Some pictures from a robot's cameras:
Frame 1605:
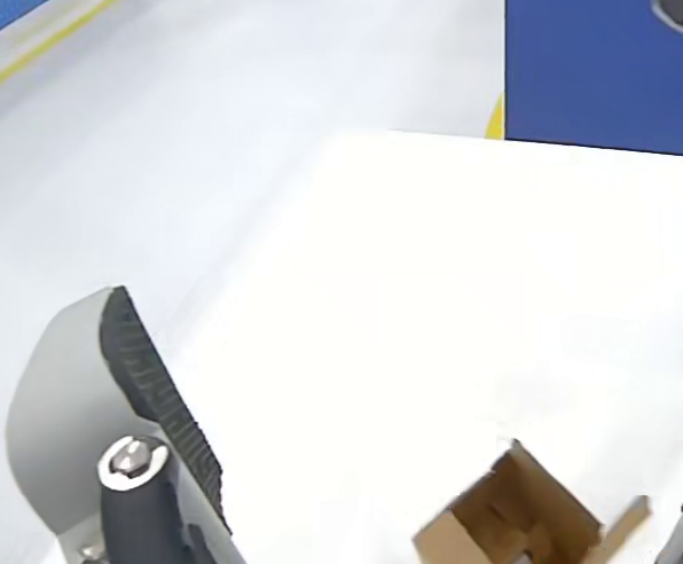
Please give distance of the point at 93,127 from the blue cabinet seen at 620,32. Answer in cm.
roughly 202cm

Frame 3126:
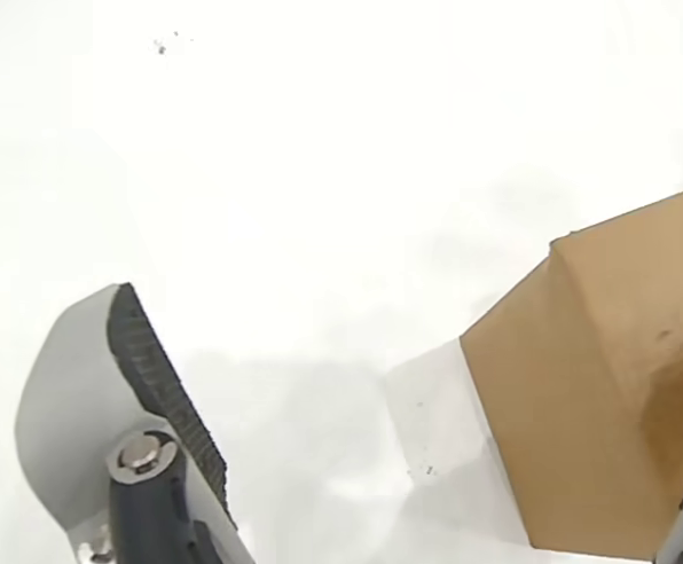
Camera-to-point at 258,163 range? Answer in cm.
roughly 22cm

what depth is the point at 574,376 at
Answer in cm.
roughly 13cm

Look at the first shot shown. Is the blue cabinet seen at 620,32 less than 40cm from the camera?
no

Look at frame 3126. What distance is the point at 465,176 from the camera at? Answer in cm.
roughly 23cm

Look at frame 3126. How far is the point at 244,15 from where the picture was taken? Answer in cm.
roughly 25cm

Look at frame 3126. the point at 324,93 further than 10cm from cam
yes

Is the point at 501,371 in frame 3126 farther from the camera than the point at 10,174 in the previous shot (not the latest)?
no

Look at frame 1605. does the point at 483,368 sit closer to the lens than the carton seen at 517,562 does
no

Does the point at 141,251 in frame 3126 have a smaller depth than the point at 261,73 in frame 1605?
yes

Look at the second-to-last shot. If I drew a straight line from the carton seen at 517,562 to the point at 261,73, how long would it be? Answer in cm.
roughly 232cm

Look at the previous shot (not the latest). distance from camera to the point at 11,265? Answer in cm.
roughly 180cm

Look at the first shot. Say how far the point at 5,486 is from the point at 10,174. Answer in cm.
roughly 132cm

